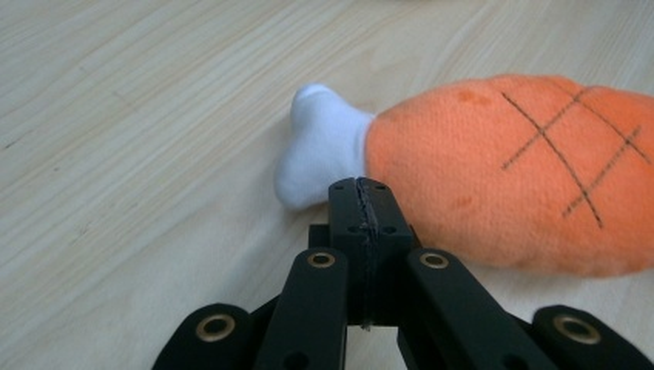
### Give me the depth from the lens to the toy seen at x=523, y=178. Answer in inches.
4.1 inches

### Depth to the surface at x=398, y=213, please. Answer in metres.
0.084 metres

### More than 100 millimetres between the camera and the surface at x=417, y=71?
Yes

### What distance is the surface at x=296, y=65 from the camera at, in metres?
0.176 metres

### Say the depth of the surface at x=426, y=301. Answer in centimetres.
6.2 centimetres

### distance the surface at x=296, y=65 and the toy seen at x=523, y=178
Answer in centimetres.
12.2 centimetres

